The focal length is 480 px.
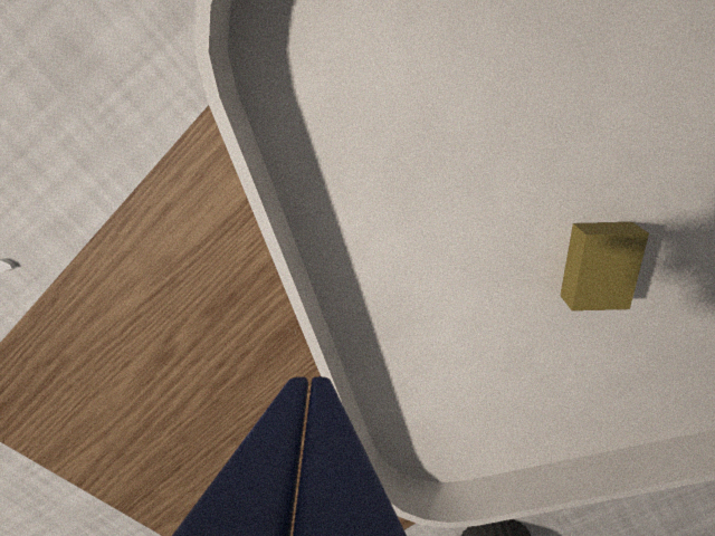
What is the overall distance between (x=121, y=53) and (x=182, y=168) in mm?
50

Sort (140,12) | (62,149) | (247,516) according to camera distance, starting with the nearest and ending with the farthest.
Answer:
(247,516)
(140,12)
(62,149)

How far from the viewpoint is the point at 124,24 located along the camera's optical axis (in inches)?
7.39

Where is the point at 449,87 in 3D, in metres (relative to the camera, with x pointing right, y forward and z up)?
(0.038, 0.195, 0.073)

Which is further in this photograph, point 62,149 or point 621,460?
point 621,460

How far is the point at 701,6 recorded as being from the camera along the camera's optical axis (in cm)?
18.2

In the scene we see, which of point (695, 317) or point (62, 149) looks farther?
point (695, 317)

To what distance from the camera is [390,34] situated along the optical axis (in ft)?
0.612

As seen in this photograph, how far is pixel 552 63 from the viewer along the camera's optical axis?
191 mm

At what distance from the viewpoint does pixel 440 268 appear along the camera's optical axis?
0.231 meters

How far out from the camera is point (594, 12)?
183mm

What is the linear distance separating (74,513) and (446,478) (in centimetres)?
24.1

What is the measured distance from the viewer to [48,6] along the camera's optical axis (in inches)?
7.29

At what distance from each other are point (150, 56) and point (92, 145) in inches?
1.88

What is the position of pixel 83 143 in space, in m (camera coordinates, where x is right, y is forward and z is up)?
(-0.119, 0.208, 0.054)

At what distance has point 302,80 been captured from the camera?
7.63 inches

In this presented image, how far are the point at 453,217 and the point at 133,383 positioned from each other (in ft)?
0.637
